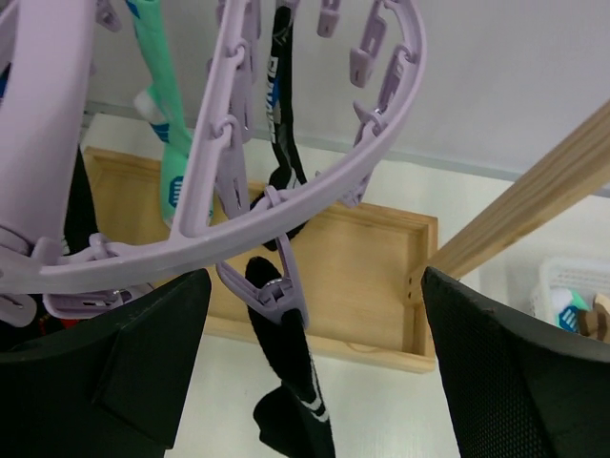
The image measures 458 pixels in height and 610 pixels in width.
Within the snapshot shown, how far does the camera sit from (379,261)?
60.5 centimetres

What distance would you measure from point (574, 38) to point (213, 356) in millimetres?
650

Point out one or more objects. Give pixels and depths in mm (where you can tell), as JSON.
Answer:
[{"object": "lavender clip", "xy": [276, 296]}, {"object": "teal-and-white sock", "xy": [172, 162], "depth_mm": 550}]

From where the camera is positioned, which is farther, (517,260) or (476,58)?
(517,260)

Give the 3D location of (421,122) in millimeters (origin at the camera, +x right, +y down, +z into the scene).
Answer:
(197, -188, 654)

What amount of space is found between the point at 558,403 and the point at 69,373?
0.288 feet

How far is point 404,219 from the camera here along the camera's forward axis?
59.8 cm

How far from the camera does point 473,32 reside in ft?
1.634

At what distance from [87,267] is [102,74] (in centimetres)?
62.5

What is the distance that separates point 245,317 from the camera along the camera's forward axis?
1.774 ft

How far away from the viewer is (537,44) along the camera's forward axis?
50.3 cm

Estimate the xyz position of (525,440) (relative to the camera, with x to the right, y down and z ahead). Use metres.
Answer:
(0.045, 0.043, 0.076)

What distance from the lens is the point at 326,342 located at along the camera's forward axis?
0.494 meters

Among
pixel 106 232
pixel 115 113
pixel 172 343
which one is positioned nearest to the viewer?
pixel 172 343

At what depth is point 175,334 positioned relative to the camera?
11.5cm

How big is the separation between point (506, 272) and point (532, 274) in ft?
0.156

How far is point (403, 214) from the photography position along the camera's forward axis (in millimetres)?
596

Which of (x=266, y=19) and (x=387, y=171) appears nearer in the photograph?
(x=266, y=19)
